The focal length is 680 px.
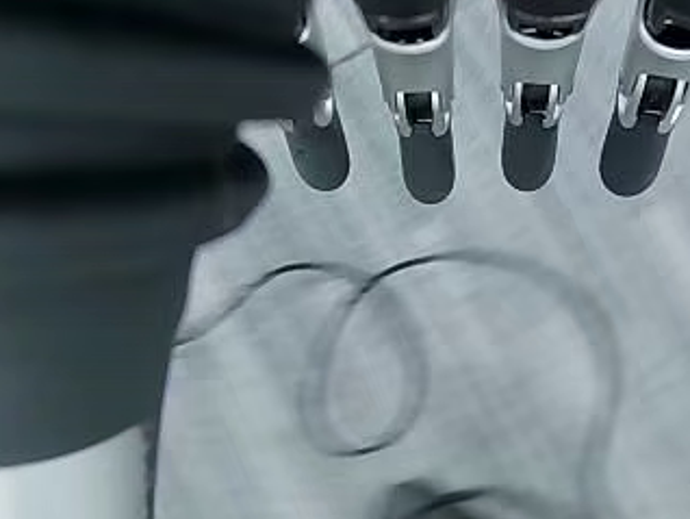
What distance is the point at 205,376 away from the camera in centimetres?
64.1

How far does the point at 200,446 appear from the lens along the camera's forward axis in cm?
62.5

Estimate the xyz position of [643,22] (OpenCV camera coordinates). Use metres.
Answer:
(0.053, -0.042, 0.123)

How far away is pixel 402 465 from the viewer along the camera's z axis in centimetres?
59.8

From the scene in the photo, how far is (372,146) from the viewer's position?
26.94 inches

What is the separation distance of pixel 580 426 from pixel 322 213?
316mm

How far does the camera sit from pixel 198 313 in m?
0.658

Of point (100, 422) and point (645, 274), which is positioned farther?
point (645, 274)

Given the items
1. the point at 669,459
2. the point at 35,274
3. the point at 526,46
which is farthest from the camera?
the point at 669,459

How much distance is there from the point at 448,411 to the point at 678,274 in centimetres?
24.9

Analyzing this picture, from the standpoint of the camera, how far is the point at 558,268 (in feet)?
2.061

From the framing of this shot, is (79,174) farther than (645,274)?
No

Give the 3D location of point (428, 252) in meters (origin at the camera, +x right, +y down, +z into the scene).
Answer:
(0.080, -0.006, 0.648)

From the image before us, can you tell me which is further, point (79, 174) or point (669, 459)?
point (669, 459)

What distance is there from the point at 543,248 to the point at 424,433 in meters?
0.207

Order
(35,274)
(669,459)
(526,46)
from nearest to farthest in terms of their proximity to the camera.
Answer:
(35,274) < (526,46) < (669,459)

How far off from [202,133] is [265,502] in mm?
600

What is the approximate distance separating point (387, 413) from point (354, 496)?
8.0 cm

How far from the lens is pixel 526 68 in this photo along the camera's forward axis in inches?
6.17

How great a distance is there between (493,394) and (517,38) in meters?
0.497

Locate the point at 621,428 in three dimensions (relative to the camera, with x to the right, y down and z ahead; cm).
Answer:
(24.9, 15.2, 58.2)

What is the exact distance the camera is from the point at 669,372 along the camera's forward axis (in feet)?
1.933

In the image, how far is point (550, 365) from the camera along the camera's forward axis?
1.984ft
